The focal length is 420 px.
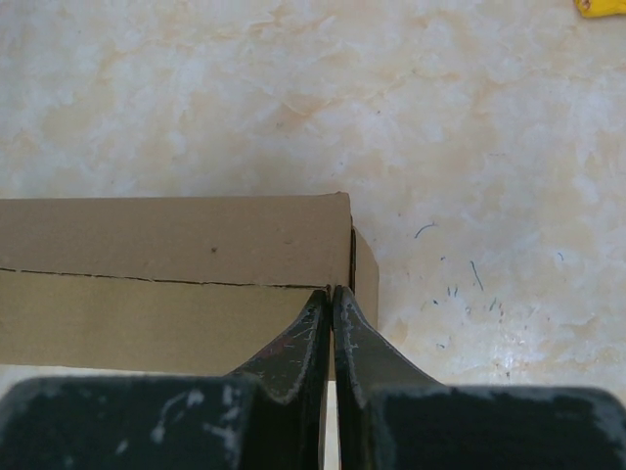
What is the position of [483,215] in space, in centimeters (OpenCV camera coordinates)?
(13.8, -1.5, 33.2)

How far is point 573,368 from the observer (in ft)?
0.997

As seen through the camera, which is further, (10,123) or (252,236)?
(10,123)

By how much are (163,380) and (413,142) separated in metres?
0.342

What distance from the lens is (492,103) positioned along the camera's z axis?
0.342 metres

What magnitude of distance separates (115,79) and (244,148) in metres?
0.150

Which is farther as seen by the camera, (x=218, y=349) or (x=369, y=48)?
(x=369, y=48)

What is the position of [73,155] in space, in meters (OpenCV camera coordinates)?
(-0.225, -0.075, 0.415)

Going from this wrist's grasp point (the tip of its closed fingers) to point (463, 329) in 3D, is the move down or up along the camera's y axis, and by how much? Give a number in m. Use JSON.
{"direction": "down", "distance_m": 0.053}

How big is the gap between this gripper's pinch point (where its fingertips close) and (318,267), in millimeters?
20

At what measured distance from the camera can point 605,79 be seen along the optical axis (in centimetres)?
32.6

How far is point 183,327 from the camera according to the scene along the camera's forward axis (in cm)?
17.8

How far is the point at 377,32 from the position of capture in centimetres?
37.0

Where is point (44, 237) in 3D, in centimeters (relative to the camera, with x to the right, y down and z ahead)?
(-11.9, 0.1, 19.6)

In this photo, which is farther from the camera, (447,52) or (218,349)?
(447,52)

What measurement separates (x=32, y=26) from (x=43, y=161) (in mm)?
143

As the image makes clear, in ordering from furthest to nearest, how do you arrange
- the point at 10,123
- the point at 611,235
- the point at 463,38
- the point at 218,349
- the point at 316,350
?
the point at 10,123, the point at 463,38, the point at 611,235, the point at 218,349, the point at 316,350

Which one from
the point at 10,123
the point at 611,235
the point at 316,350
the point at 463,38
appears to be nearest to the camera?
the point at 316,350

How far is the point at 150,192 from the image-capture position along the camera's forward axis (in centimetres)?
39.4

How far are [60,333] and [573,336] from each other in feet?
1.087

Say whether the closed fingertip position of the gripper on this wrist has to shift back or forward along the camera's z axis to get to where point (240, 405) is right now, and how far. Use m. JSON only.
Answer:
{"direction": "back", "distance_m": 0.115}

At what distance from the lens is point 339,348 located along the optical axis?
9.5 centimetres

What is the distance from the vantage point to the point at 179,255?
7.10 inches

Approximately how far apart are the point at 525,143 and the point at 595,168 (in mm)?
57

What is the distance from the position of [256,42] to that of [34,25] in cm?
23.6

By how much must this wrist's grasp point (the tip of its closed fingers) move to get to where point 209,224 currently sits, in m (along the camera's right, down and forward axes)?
(-0.051, -0.026, 0.036)

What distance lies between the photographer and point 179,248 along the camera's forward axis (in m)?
0.182
